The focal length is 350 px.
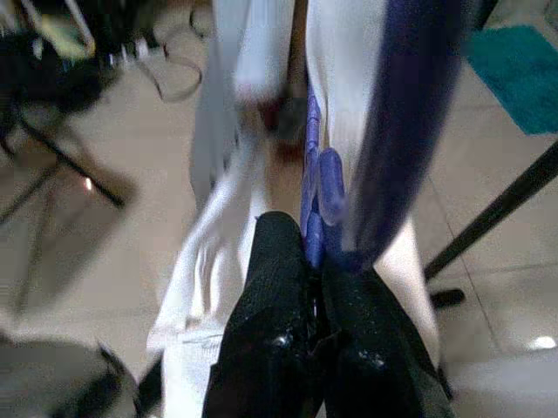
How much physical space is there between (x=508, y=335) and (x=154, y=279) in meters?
0.831

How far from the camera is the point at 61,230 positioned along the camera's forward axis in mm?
934

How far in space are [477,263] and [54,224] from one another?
1101mm

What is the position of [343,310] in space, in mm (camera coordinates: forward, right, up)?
(64, 12, -19)

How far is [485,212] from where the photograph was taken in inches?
17.00

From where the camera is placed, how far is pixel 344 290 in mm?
68

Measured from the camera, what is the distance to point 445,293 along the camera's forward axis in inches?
32.26

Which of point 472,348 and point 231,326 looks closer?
point 231,326

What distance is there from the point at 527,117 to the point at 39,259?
1.404 metres

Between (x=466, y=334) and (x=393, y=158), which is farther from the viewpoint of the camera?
(x=466, y=334)

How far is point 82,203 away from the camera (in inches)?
38.23

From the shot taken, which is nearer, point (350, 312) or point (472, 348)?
point (350, 312)

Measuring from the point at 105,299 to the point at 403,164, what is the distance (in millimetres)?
921

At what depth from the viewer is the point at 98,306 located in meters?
0.835

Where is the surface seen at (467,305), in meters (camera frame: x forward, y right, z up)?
(0.817, 0.441, -0.236)

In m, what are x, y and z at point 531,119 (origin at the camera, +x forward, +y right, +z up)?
(1.015, 0.733, 0.248)

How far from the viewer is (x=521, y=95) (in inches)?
41.95

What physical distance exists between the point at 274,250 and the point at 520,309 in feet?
3.102

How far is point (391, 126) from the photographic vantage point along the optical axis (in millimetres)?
66

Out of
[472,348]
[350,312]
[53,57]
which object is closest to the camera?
[350,312]

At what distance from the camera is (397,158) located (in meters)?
0.070

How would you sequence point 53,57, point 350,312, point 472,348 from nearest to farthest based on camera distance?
point 350,312
point 472,348
point 53,57

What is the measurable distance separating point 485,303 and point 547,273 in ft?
0.547
